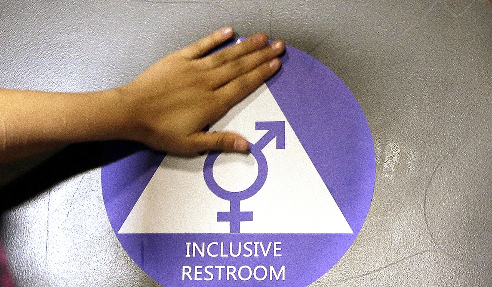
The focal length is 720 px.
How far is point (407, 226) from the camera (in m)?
0.771
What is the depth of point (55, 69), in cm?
86.2
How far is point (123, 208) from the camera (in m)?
0.808
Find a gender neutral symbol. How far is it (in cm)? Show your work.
Pixel: (257, 183)
Opposite edges: (218, 221), (276, 121)
Apparent span = √((276 - 218)² + (221 - 121)²) = 116 px
Physical span ≈ 12.8 cm
Depth = focal length · physical span / apparent span = 720 · 12.8 / 116 = 79.4 cm
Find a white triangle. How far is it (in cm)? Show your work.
Pixel: (238, 172)
Opposite edges: (138, 200), (319, 174)
Apparent span = √((319 - 138)² + (200 - 174)²) = 183 px
Physical span ≈ 20.3 cm
Depth = focal length · physical span / apparent span = 720 · 20.3 / 183 = 79.9 cm
